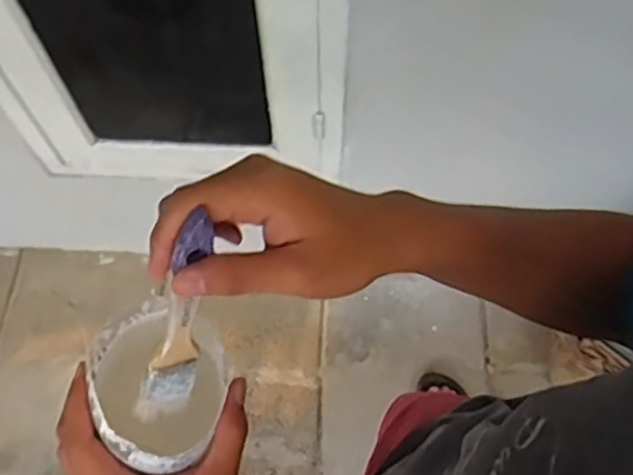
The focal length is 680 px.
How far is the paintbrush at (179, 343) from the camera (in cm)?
37.4
